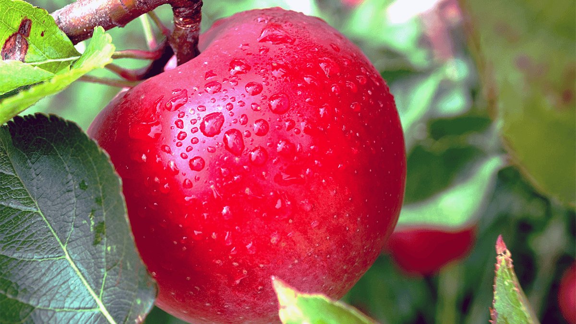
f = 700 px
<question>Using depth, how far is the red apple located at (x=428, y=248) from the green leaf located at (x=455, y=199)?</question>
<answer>7.9 centimeters</answer>
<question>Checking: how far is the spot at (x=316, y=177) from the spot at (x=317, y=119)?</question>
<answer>1.8 centimeters</answer>
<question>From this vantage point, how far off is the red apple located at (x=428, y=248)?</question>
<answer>45.8 centimeters</answer>
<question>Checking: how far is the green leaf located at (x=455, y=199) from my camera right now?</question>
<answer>38.7 centimeters</answer>
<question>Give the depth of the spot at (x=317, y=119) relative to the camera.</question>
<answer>21.1 centimeters</answer>
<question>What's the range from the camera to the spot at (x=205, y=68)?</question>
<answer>21.7 centimeters</answer>
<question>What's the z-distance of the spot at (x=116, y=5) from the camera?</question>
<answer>21.5 centimeters</answer>
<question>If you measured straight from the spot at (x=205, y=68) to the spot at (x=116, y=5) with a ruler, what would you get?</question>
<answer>3.3 centimeters</answer>
